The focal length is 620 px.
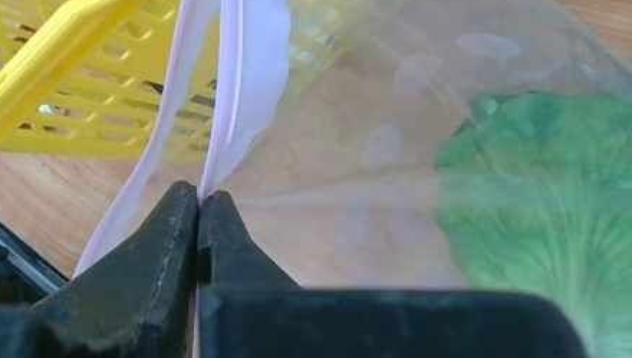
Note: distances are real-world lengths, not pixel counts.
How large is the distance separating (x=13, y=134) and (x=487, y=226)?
24.2 centimetres

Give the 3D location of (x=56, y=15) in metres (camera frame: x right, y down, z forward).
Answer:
(-0.108, -0.068, 0.240)

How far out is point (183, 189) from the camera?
0.136 meters

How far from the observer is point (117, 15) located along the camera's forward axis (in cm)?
24.8

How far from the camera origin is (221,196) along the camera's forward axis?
131 millimetres

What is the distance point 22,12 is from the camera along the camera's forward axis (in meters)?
0.395

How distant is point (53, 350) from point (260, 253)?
0.061m

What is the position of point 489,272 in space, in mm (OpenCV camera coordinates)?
(85, 46, 329)

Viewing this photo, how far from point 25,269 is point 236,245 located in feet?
1.713

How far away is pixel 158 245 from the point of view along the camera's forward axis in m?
0.101

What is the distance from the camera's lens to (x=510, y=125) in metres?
0.312

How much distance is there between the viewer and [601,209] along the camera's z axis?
326 millimetres

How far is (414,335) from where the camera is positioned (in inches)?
1.35

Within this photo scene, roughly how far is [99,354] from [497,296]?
2.6cm

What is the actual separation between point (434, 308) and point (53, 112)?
325 millimetres

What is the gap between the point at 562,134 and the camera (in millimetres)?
318

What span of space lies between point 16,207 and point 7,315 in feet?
1.988

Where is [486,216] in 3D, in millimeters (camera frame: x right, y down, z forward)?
(82, 17, 322)
